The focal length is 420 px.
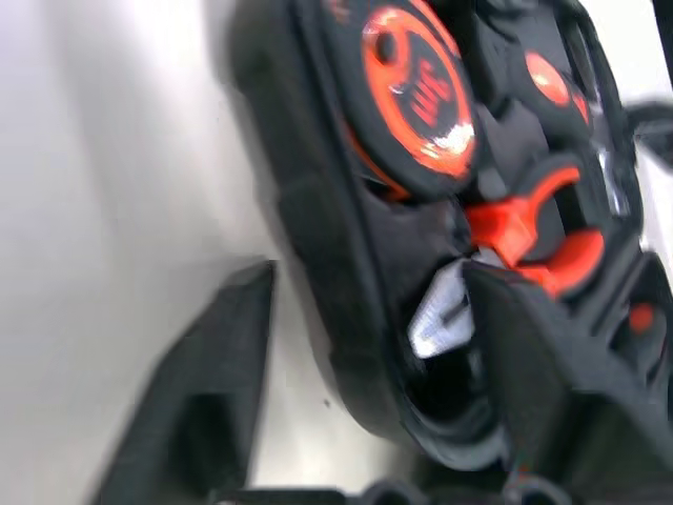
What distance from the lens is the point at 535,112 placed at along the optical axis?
161 mm

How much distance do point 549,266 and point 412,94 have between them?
88 mm

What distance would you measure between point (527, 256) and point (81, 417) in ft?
0.46

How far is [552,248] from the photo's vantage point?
0.16m

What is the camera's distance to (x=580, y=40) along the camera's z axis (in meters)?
0.20

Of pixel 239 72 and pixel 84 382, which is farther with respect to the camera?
pixel 239 72

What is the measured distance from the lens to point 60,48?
83mm

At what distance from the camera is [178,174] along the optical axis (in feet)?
0.31

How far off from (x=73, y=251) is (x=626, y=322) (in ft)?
0.69

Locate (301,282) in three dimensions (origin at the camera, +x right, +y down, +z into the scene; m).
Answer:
(-0.010, 0.008, 0.114)

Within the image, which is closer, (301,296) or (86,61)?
(86,61)

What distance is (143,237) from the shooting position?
0.09 m

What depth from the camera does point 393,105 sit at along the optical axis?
104 mm

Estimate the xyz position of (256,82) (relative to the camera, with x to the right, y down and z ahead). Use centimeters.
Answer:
(-2.0, -4.2, 10.3)

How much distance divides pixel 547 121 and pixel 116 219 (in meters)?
0.16

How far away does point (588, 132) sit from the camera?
7.30 inches
